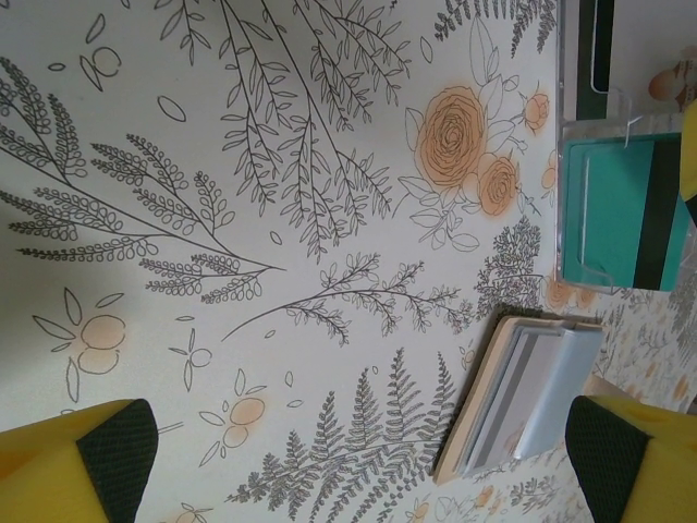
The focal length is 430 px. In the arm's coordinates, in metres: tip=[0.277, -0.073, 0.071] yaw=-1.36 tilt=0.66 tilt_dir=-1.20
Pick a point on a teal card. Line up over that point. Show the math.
Teal card: at (612, 208)
Spot straight below the gripper: (248, 319)
Error right in the image ≈ 0.191 m
Error up in the image ≈ 0.013 m
Image right, in the arm's axes = (cos(yaw), sin(yaw)) = (cos(-1.36), sin(-1.36)) = (0.209, -0.978)
Image up, in the arm's axes = (-sin(yaw), cos(yaw)) = (0.978, 0.209)
Move = error right × image right + error up × image up = 0.191 × (0.209, -0.978) + 0.013 × (0.978, 0.209) = (0.053, -0.184) m
Goal = tip + move = (0.277, -0.073) + (0.053, -0.184) = (0.330, -0.257) m
Distance to move = √(0.053² + (-0.184)²) = 0.191 m
Already lined up (within 0.02 m)? 0.191 ≥ 0.02, so no
